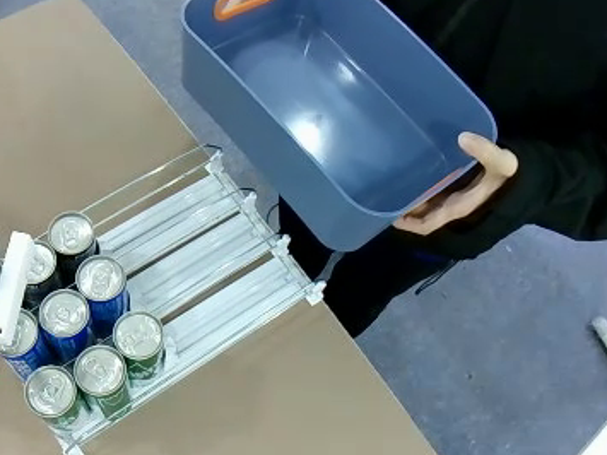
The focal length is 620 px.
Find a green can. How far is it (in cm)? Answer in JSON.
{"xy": [100, 366], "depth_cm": 59.4}
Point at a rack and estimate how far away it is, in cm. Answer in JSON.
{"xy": [209, 271], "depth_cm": 78.9}
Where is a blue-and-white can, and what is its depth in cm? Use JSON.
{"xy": [28, 353], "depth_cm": 59.7}
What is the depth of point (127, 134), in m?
0.842
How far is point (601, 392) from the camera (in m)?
1.850
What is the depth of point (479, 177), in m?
0.541
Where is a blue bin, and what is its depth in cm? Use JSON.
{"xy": [324, 88], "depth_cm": 62.2}
